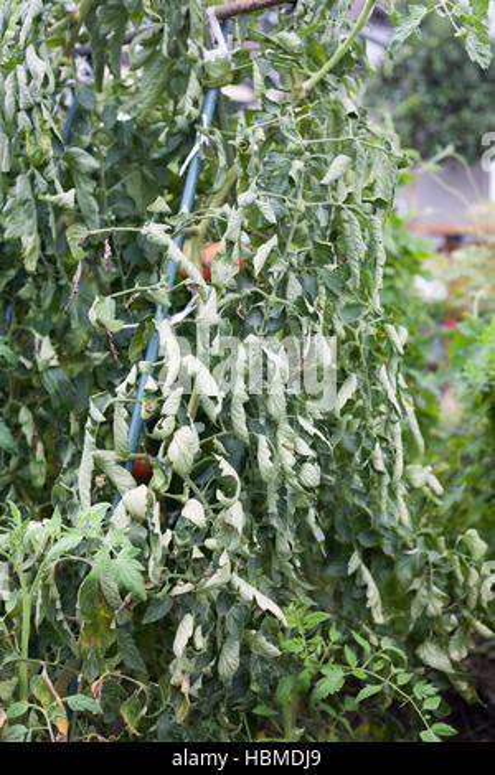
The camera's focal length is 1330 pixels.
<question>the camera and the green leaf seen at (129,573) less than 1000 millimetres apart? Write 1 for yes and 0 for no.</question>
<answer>0</answer>
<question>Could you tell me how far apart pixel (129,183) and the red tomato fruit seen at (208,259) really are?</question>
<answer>About 30.0 centimetres.</answer>
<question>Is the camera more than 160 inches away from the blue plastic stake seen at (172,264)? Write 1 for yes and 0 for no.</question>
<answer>0</answer>
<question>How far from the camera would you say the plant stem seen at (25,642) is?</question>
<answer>The depth is 180.6 centimetres.</answer>
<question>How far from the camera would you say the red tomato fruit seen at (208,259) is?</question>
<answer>Close to 210.6 centimetres.</answer>
